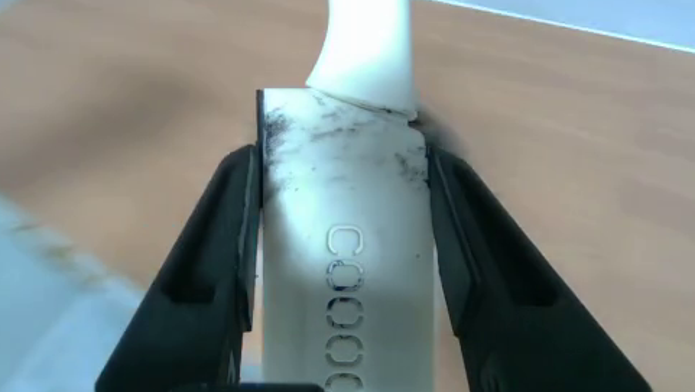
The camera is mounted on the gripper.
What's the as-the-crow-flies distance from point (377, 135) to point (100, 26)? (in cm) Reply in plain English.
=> The actual distance between point (377, 135) and point (100, 26) is close to 85.2 centimetres.
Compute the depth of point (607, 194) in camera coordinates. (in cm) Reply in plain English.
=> The depth at point (607, 194) is 48.7 centimetres.
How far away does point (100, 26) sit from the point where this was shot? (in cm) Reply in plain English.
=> From where the picture was taken, point (100, 26) is about 80.0 centimetres away.
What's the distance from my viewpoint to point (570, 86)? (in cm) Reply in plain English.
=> Relative to the camera, point (570, 86) sits at a depth of 58.5 centimetres.
